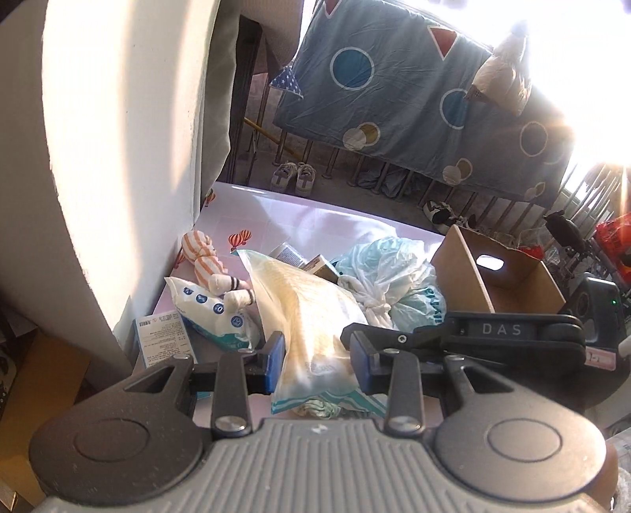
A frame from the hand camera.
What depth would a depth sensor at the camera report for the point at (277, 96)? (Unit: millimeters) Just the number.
1329
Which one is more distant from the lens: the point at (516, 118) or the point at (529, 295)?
point at (516, 118)
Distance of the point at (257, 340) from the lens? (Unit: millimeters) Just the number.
343
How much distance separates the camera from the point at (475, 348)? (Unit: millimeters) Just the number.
175
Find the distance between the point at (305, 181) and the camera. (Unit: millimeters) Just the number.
1417
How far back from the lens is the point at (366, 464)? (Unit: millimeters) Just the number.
48
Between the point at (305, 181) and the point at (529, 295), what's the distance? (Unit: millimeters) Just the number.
1133
